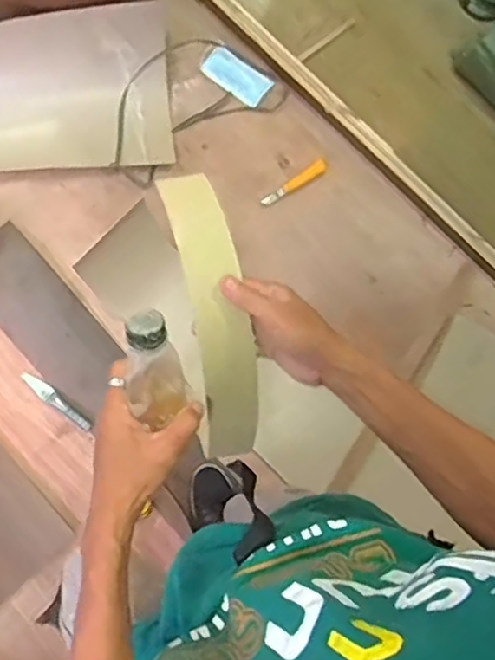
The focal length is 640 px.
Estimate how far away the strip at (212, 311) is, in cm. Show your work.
Opposite edges: (189, 174), (242, 453)
True size ≈ 28.2 cm
Apparent size = √((242 − 189)² + (453 − 174)²) = 284 px
Depth = focal length × true size / apparent size = 640 × 28.2 / 284 = 63.5 cm
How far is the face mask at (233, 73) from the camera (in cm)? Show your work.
Opposite edges: (207, 56), (265, 97)
True size ≈ 19.6 cm
Apparent size = √((265 − 207)² + (97 − 56)²) = 71 px
Depth = focal length × true size / apparent size = 640 × 19.6 / 71 = 176.7 cm
